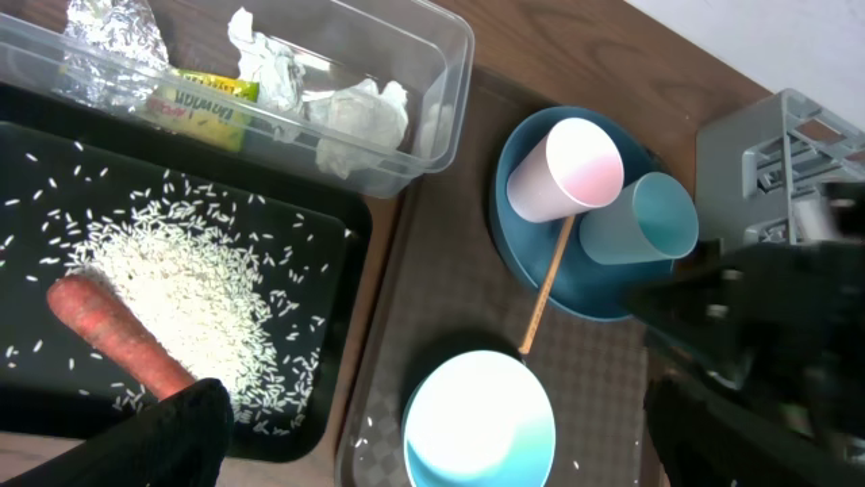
Relative to where the gripper currently aims, the black tray located at <46, 123> lies 26.3 centimetres to the left and 1.6 centimetres up.
The distance from the camera to the pink cup comes out to 35.2 centimetres.
In the gripper's forward direction, the gap from the tips to the black tray located at <46, 123> measures 22.8 centimetres.
Measured along the approach axis, the fingertips are short of the brown tray located at <454, 295> by 25.1 centimetres.
Laterally, the pink cup lies away from the gripper tips by 10.4 centimetres to the right.
The side offset from the fingertips to the brown tray located at <454, 295> works out to 1.7 centimetres to the right.
